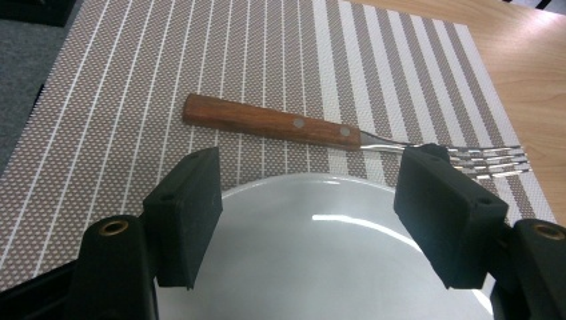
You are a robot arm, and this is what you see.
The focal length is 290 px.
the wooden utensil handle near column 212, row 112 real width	1.5 cm
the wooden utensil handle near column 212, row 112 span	9.8 cm
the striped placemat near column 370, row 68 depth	20.9 cm
